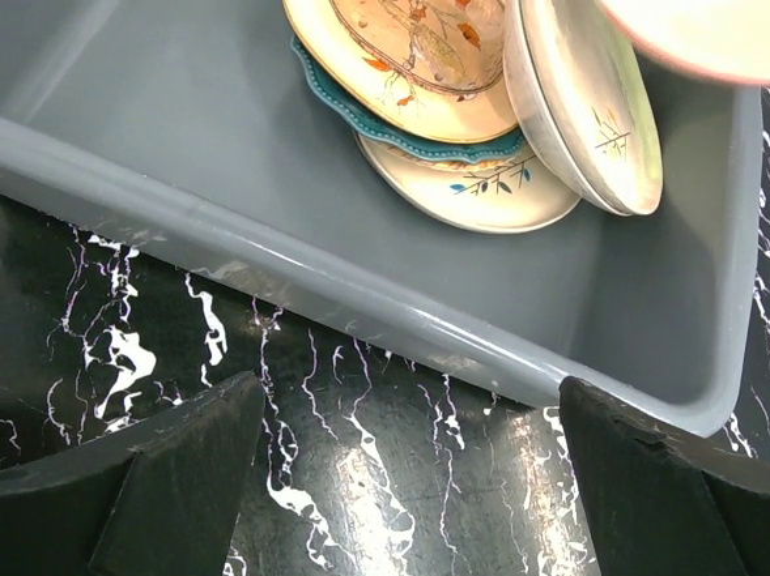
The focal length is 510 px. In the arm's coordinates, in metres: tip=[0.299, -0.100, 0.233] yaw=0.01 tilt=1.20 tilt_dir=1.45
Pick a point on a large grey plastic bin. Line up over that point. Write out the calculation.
Large grey plastic bin: at (164, 127)
Going straight down, the gripper lands at: (312, 440)
Error right in the image ≈ -0.127 m
Error up in the image ≈ 0.223 m
Image right, in the arm's axes = (cos(yaw), sin(yaw)) = (cos(0.01), sin(0.01)) = (1.000, 0.010)
Image up, in the arm's axes = (-sin(yaw), cos(yaw)) = (-0.010, 1.000)
Move = error right × image right + error up × image up = -0.127 × (1.000, 0.010) + 0.223 × (-0.010, 1.000) = (-0.129, 0.222) m
New position = tip + move = (0.299, -0.100) + (-0.129, 0.222) = (0.170, 0.122) m
Distance to move = √((-0.129)² + 0.222²) = 0.257 m
Already lined up (within 0.02 m)? 0.257 ≥ 0.02, so no
